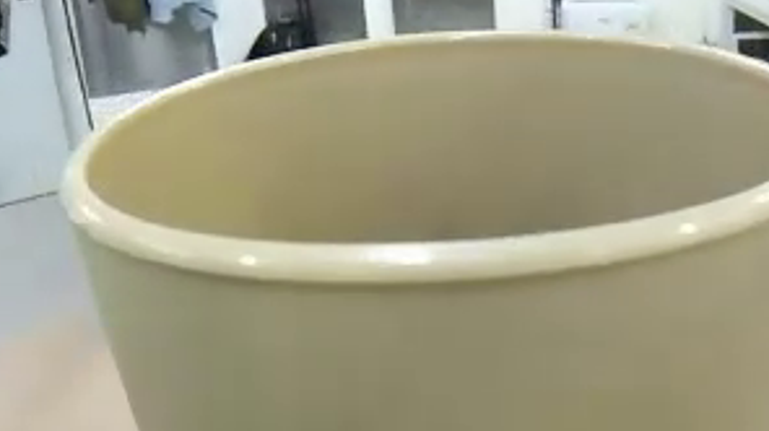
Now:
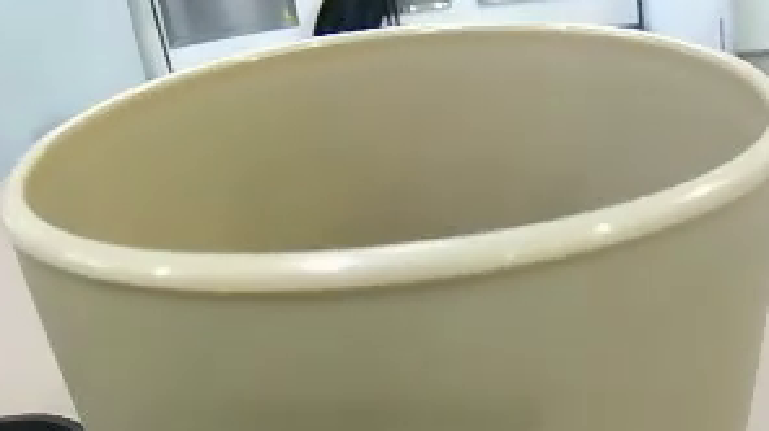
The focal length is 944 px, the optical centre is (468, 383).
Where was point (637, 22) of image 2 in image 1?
hidden
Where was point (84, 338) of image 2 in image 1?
on the gripper
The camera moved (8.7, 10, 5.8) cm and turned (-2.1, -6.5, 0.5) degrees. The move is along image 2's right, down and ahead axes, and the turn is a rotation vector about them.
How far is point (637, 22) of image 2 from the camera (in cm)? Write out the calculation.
In image 1: hidden, so can't triangulate
Depth by eye ≈ 371.8 cm
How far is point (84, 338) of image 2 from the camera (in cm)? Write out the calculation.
In image 1: it moves with the camera, so can't triangulate
Depth by eye ≈ 7.0 cm
